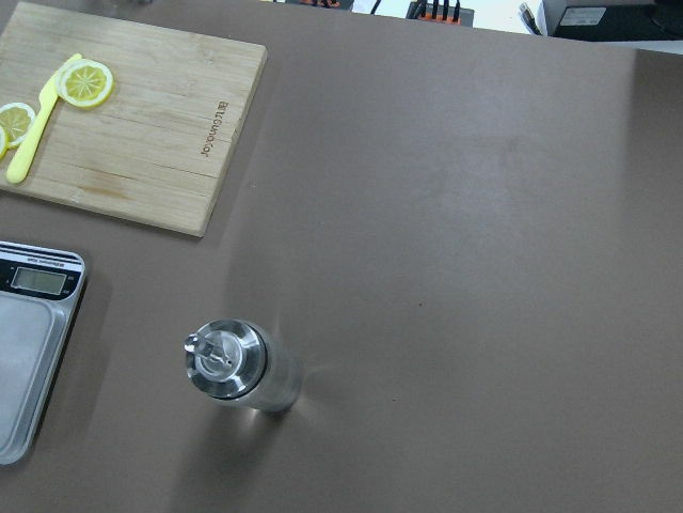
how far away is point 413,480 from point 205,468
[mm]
191 mm
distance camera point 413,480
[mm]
444 mm
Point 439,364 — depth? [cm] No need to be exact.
47 cm
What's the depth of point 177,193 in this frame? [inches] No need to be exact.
21 in
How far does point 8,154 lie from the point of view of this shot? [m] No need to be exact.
0.55 m
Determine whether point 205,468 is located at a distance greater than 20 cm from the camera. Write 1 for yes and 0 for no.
1
